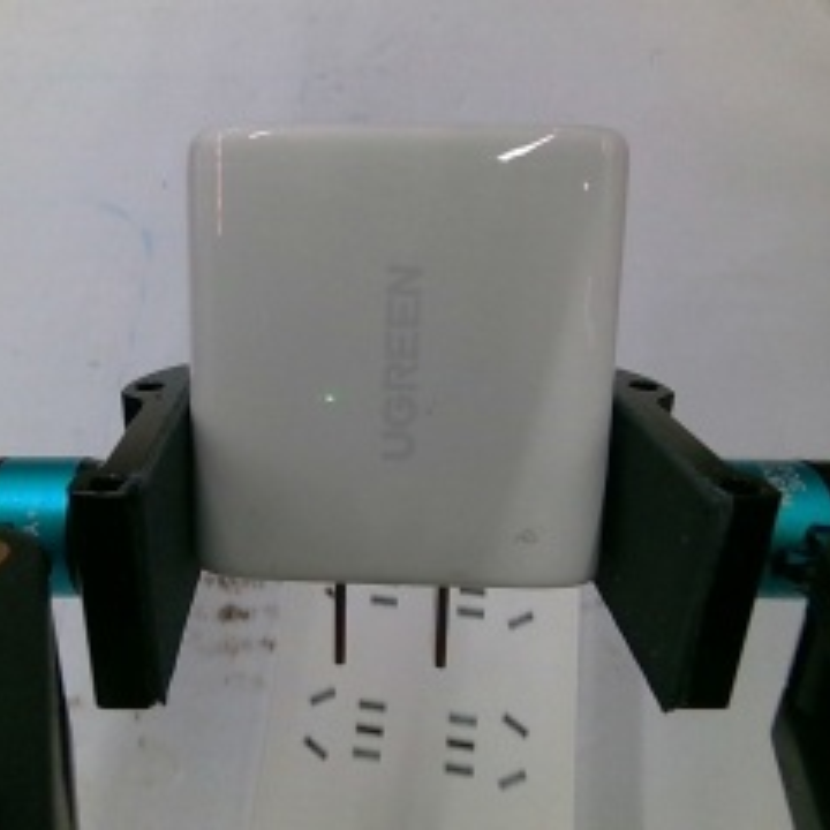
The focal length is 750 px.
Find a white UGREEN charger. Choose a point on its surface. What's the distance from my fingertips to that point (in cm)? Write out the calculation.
Where the fingertips would meet: at (390, 457), depth ≈ 11.2 cm
White UGREEN charger: at (406, 250), depth ≈ 9.0 cm
Ahead = object depth - fingertip depth = 9.0 - 11.2 = -2.2 cm
Right of the fingertips ≈ 0.0 cm
Down from the fingertips ≈ -2.6 cm
Total distance = √(ahead² + right² + down²) = √((-2.2)² + 0.0² + (-2.6)²) = 3.4 cm
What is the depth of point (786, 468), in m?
0.08
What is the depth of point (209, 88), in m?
0.36
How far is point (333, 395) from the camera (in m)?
0.09
